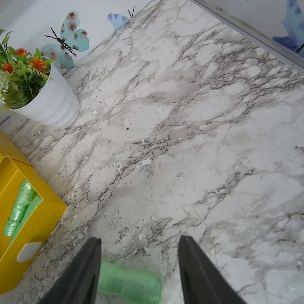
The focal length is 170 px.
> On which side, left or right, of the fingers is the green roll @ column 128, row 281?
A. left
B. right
A.
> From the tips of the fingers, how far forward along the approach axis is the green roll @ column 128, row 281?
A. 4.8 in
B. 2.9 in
B.
